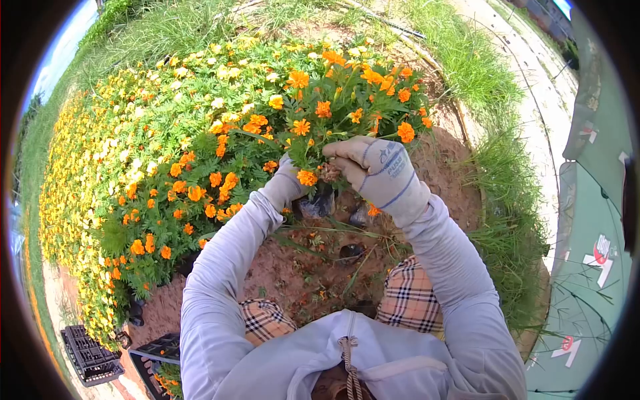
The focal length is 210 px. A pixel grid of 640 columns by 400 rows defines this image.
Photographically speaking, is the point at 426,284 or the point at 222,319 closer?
the point at 222,319

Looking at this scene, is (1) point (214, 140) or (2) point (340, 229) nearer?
(1) point (214, 140)

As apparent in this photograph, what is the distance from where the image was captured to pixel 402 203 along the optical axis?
0.212 m

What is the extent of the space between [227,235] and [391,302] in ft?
1.071

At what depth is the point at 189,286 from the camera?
249mm

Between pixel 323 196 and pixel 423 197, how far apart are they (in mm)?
191

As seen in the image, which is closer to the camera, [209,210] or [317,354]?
[317,354]

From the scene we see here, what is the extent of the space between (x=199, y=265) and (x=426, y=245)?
0.326m

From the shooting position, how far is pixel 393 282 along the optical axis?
14.71 inches

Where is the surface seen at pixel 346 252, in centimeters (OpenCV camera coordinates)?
(7.0, 14.6, 63.4)

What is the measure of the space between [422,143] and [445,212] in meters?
0.646

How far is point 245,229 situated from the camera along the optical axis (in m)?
0.299

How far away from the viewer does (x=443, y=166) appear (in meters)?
0.745

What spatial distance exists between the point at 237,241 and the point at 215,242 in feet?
0.118

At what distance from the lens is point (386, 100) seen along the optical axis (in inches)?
17.52

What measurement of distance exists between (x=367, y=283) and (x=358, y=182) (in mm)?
524

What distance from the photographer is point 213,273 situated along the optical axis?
0.858 feet

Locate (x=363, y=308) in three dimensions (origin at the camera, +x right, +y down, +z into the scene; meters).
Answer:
(0.132, 0.340, 0.609)

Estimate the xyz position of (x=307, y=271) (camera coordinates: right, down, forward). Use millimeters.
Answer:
(-55, 218, 654)

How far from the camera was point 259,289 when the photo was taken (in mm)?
644

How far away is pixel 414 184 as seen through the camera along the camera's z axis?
221 millimetres

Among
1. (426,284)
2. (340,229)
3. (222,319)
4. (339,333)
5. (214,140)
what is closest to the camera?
(222,319)

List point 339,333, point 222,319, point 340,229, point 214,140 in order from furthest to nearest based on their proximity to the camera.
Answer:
point 340,229 → point 214,140 → point 339,333 → point 222,319
